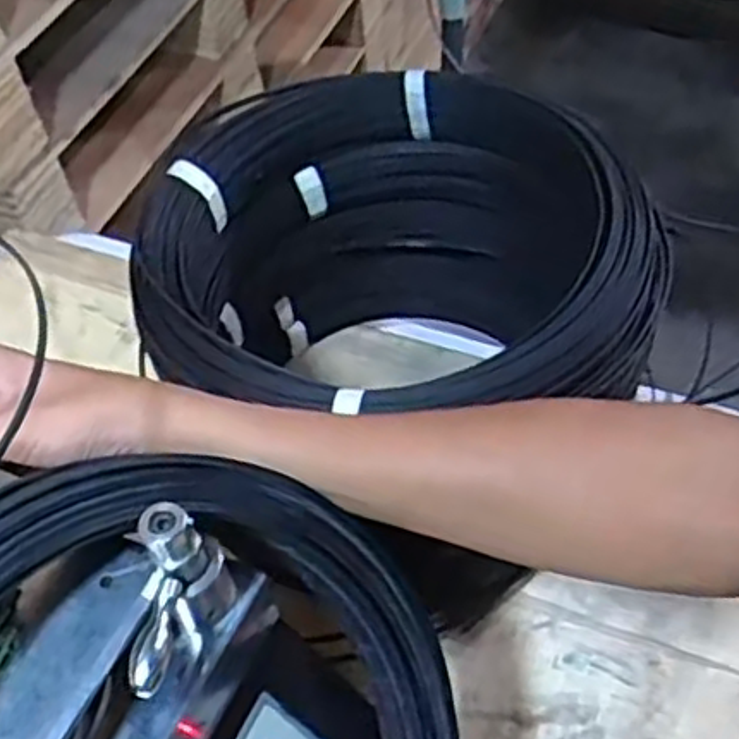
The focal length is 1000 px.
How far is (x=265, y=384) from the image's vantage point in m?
0.543

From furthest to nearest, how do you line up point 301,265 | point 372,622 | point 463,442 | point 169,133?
1. point 169,133
2. point 301,265
3. point 372,622
4. point 463,442

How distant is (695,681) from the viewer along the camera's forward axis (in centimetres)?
64.0

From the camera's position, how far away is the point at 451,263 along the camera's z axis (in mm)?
790

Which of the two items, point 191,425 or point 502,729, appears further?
point 502,729

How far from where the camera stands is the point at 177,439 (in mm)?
466

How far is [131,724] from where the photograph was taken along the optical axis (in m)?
0.404

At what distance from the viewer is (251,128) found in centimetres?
68.8

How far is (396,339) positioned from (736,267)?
1258 millimetres

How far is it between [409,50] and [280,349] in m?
1.574

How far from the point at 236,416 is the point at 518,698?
308mm

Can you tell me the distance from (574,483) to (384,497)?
86 millimetres

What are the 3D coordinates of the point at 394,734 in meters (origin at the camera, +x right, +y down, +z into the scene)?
(0.013, 0.187, 0.500)

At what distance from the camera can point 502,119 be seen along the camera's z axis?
0.689 metres

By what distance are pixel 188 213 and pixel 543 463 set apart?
343 mm

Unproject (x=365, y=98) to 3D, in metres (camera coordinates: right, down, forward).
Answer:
(-0.003, -0.186, 0.710)

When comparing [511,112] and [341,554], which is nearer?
[341,554]

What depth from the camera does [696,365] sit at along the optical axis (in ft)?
5.991

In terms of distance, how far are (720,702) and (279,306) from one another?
0.437 meters

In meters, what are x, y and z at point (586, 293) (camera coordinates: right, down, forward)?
(0.120, -0.042, 0.558)

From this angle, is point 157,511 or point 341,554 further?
point 341,554

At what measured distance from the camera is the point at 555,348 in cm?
54.1

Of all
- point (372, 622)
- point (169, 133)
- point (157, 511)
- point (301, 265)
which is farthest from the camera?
point (169, 133)
